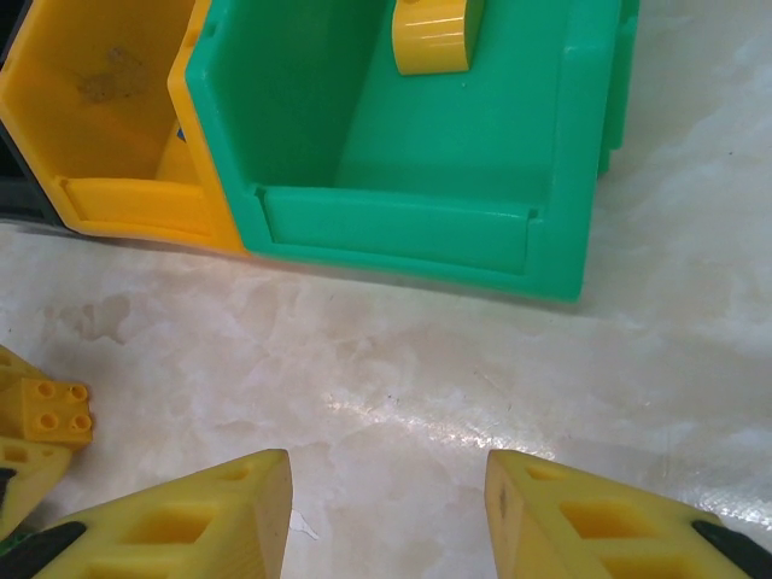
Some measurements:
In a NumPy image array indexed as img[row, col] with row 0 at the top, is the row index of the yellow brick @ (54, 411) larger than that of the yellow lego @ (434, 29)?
yes
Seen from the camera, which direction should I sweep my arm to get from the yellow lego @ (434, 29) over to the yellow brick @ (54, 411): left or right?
left
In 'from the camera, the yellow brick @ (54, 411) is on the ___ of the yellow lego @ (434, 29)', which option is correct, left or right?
left
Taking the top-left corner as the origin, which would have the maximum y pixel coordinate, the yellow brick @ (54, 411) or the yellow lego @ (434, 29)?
the yellow brick
